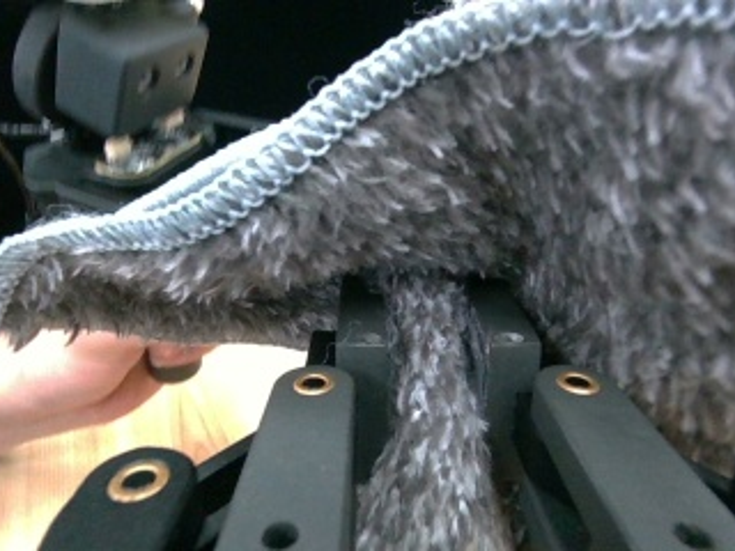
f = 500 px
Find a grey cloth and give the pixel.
[635, 196]

